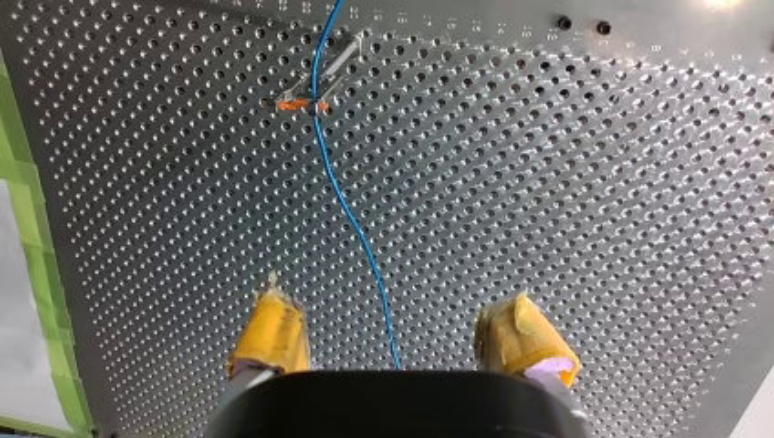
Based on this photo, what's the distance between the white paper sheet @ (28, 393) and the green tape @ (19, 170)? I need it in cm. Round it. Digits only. 38
